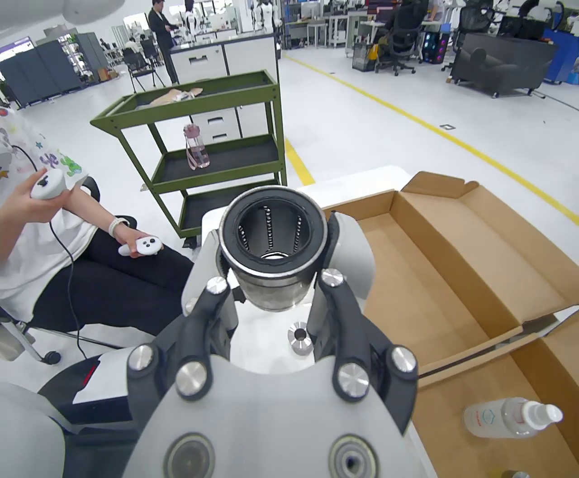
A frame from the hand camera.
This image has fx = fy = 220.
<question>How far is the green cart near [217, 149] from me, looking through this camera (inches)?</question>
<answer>About 50.1 in from the camera.</answer>
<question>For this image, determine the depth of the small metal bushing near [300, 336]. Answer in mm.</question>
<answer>Roughly 316 mm from the viewpoint.</answer>
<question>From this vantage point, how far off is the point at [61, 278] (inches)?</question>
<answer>21.3 in or so.</answer>
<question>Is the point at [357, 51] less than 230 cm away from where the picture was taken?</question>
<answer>no</answer>
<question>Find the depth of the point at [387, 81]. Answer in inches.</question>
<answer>Roughly 121.8 in from the viewpoint.</answer>
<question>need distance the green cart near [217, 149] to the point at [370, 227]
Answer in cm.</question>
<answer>It's about 108.1 cm.</answer>
